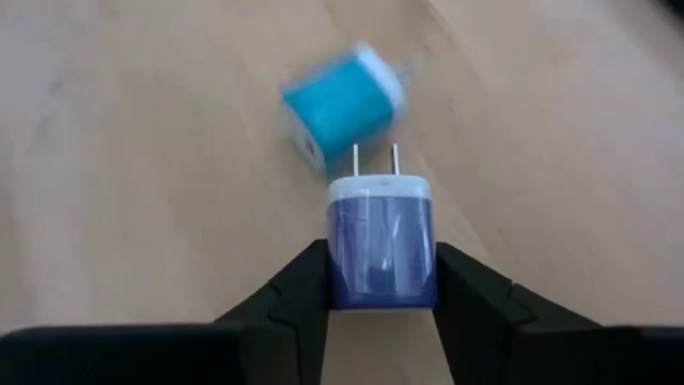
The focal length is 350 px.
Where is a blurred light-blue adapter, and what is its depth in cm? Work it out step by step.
Pixel: (342, 105)
Edges: (322, 66), (365, 143)
Size in pixels = sqrt((365 - 322)**2 + (143 - 66)**2) = 88 px
True size ~ 2.7 cm
Distance = focal length * true size / size in pixels = 350 * 2.7 / 88 = 10.7 cm
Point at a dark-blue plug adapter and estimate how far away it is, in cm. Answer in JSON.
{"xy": [382, 251], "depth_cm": 8.1}
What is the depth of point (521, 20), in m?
0.159
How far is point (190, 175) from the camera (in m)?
0.122
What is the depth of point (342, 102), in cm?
10.2
